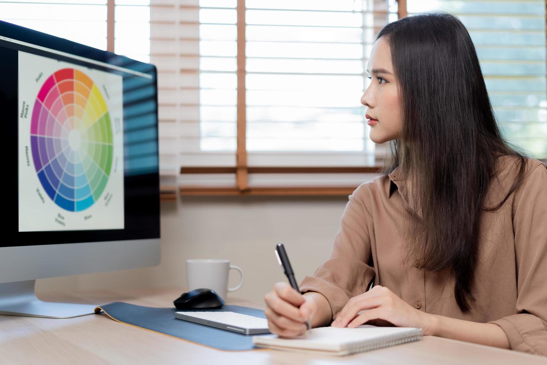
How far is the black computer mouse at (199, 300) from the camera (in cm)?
100.2
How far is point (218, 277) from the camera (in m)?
1.170
